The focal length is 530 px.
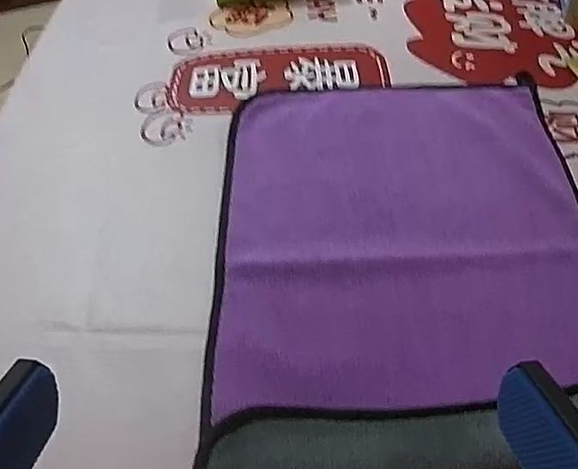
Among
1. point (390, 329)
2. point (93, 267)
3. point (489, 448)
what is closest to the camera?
point (489, 448)

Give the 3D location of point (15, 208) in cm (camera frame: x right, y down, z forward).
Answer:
(-23.9, -2.1, 42.0)

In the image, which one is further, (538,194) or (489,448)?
(538,194)

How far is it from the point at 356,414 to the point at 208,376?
0.318 ft

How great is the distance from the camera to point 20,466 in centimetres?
8.8

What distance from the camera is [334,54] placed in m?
0.513

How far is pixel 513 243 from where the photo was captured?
14.77 inches

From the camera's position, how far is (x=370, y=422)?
0.996 ft

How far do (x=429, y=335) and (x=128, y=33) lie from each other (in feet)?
1.521

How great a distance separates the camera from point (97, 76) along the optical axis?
1.692 feet

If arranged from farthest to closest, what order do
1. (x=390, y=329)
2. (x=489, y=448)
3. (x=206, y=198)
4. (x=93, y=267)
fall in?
(x=206, y=198), (x=93, y=267), (x=390, y=329), (x=489, y=448)

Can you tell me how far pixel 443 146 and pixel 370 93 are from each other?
0.289 ft

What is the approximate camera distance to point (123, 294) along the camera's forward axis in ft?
1.215

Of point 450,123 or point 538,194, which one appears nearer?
point 538,194

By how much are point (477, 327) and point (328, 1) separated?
417mm

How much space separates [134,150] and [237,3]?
247mm

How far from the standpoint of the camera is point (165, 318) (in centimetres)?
35.8

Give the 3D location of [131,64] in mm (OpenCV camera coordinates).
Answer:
(-167, -180, 523)

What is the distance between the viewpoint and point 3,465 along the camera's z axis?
82 millimetres

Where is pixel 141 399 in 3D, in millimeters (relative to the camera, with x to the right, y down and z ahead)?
(-96, 109, 326)

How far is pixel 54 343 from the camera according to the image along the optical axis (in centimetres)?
34.9

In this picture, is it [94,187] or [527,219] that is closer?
[527,219]

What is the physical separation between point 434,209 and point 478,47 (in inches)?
9.30
